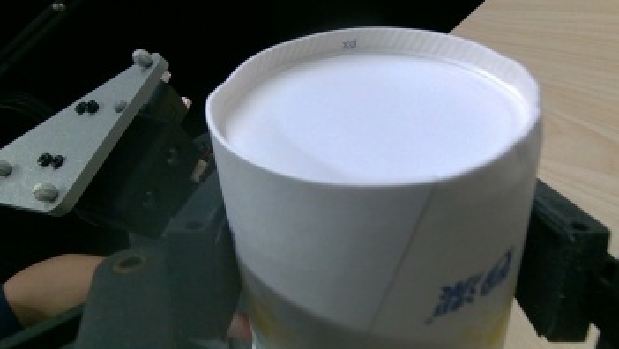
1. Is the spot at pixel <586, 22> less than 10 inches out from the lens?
no
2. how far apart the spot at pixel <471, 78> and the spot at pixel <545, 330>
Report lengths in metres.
about 0.052 metres
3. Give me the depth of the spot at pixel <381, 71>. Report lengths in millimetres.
about 80 millimetres
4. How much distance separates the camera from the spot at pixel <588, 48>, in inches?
about 11.8 inches
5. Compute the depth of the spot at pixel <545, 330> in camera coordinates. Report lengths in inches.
about 2.9 inches
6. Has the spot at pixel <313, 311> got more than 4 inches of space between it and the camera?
no
